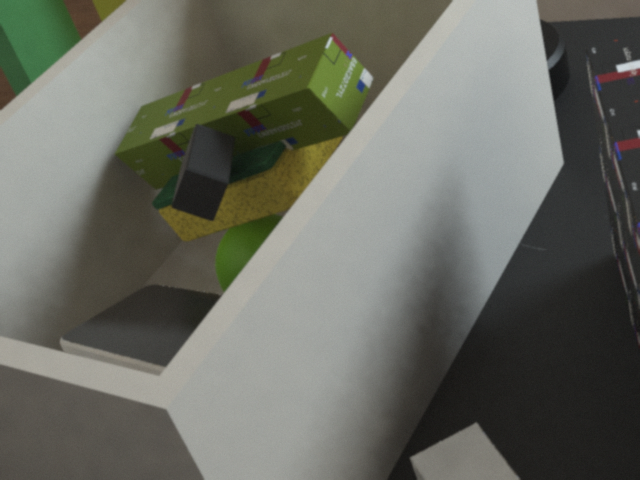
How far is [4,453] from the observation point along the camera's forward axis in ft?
1.722

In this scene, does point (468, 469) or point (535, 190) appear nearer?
point (468, 469)

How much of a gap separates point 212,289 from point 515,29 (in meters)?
0.266

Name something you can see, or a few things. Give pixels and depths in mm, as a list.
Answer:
- box [253, 108]: 608 mm

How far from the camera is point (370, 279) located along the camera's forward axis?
52.3 centimetres

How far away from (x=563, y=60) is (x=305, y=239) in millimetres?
390

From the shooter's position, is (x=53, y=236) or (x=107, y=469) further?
(x=53, y=236)

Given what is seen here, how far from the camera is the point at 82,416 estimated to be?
44.6cm

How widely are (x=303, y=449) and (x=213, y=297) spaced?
0.135 meters

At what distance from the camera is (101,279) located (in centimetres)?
71.5

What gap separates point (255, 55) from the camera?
0.789m

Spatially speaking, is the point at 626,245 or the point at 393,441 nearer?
the point at 626,245

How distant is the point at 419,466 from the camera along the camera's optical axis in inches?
20.73

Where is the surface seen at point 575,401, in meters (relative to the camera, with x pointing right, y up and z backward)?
(0.137, -0.087, -0.569)

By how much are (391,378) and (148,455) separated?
15.9 cm

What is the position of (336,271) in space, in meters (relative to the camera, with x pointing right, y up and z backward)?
(0.008, -0.015, -0.495)

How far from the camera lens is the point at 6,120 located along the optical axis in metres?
0.632

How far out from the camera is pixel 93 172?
69.7 centimetres
